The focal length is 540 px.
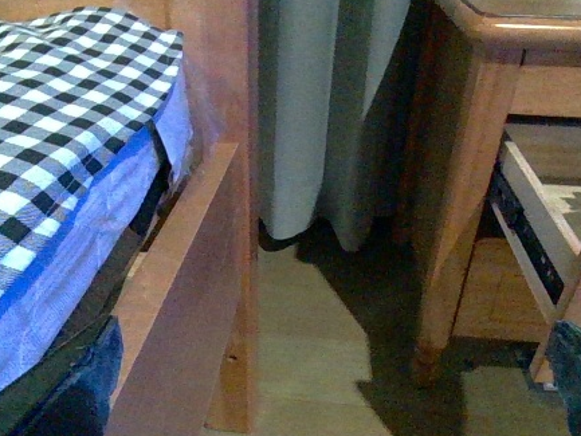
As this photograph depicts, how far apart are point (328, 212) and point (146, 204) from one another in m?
0.725

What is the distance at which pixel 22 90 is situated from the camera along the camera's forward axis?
0.285 m

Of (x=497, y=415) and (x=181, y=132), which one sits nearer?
(x=181, y=132)

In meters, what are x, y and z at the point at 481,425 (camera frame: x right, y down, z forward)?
(0.243, 0.266, 0.680)

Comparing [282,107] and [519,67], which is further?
[282,107]

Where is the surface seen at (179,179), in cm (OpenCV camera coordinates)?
(-7.6, -2.6, 36.5)

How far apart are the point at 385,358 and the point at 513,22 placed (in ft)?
1.599

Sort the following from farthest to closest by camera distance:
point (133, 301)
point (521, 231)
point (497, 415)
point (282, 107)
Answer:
point (282, 107) > point (497, 415) > point (521, 231) > point (133, 301)

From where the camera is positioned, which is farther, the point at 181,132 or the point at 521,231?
the point at 521,231

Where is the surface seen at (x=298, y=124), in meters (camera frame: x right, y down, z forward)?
(0.013, -0.153, 0.877)

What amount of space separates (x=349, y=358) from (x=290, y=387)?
0.326 feet

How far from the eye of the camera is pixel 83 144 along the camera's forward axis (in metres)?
0.257

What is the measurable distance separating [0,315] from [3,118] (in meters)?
0.110

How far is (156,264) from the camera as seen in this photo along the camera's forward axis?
0.943ft

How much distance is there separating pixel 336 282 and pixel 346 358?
170 mm

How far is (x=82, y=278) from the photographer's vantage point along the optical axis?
0.817 feet

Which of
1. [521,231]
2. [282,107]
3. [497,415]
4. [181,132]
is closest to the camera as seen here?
[181,132]

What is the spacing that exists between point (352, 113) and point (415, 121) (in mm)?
104

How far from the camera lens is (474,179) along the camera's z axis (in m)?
0.547

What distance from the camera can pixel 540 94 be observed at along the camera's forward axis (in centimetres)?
50.0

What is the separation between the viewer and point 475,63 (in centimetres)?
49.4

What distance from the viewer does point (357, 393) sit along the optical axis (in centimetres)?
72.0

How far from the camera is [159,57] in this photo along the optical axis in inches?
14.14
